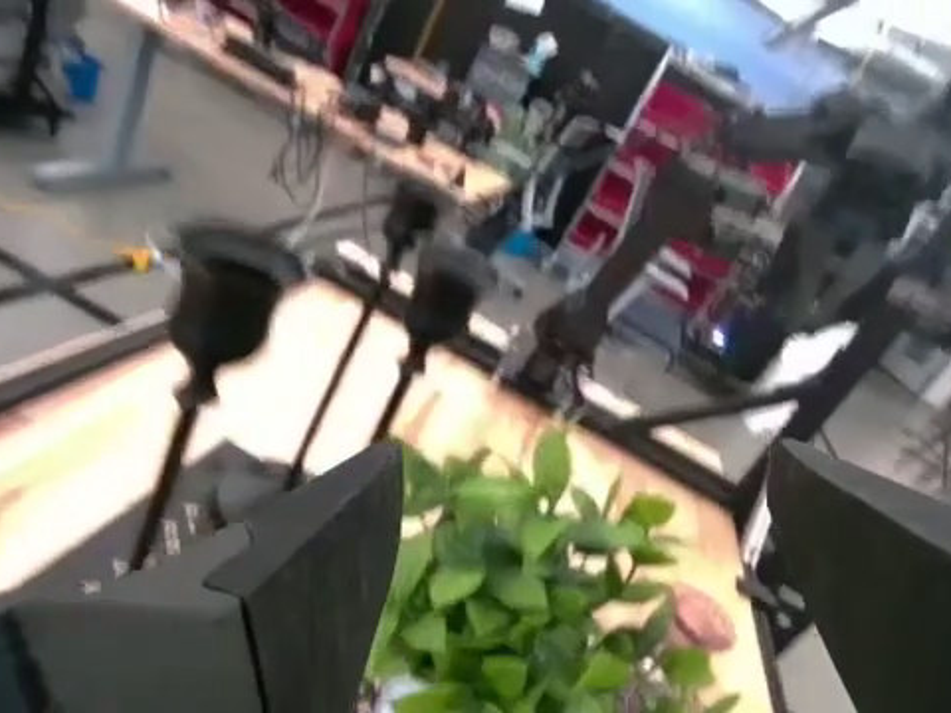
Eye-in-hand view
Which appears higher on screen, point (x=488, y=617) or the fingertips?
the fingertips
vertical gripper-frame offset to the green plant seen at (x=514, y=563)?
0.086 meters down
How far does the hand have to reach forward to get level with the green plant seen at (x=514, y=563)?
0.089 meters
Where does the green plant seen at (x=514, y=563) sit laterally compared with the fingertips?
0.017 meters left
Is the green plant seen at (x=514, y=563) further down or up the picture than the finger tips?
down
